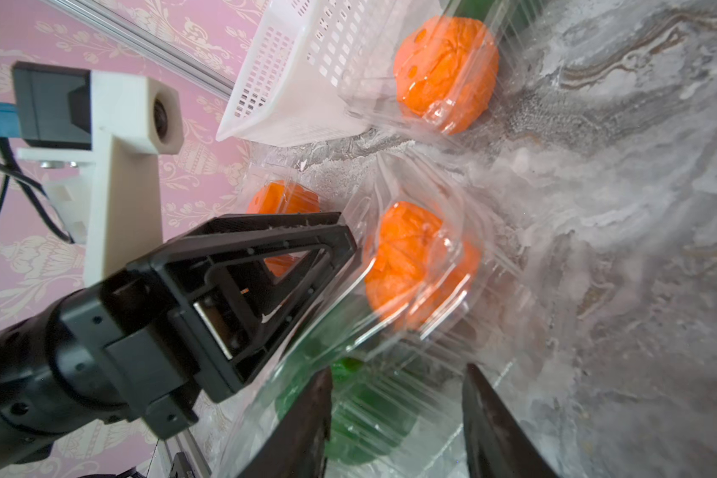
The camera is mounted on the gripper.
What's the actual width across the bright orange at (450,47)? Answer in a sentence. -> From the image, the width of the bright orange at (450,47) is estimated at 6.7 cm.
Depth-wise, which is further back, the lumpy orange fruit at (279,198) or the bright orange at (450,47)? Answer in a sentence. -> Out of the lumpy orange fruit at (279,198) and the bright orange at (450,47), the one further from the camera is the lumpy orange fruit.
